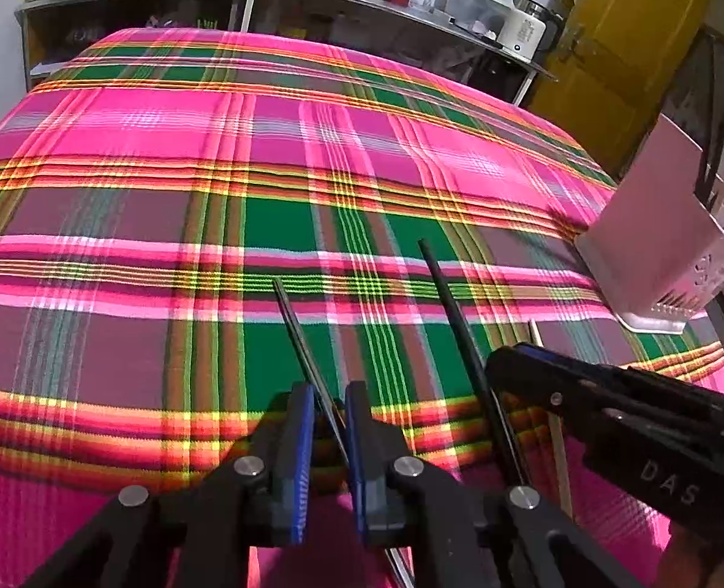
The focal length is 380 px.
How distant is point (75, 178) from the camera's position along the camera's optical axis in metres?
0.153

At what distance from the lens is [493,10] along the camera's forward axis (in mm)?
1075

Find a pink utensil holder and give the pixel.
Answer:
[661,234]

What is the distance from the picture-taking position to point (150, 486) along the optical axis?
94 millimetres

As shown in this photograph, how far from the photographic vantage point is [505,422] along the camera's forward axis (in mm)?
150

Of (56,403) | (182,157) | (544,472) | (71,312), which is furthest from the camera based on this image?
(182,157)

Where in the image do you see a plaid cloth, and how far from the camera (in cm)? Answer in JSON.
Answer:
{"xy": [122, 210], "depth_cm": 15.2}

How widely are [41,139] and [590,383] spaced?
32.3 centimetres

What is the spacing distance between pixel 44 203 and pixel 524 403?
0.847 feet

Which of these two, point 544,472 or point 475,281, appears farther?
point 475,281

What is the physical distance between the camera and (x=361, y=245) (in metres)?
0.189

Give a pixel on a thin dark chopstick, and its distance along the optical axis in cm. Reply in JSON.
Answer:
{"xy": [297, 327], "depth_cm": 14.7}

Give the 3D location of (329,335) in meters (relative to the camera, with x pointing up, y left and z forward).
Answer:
(-0.017, 0.013, 0.151)

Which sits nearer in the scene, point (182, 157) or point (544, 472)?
point (544, 472)

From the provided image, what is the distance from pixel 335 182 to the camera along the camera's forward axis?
21.5cm

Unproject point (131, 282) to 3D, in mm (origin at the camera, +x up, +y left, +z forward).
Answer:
(5, 94, 133)

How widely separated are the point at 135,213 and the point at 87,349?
7.5cm

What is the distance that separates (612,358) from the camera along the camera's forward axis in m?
0.203

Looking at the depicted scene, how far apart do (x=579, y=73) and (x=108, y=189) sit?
1.731 metres

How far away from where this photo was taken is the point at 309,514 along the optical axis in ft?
0.348
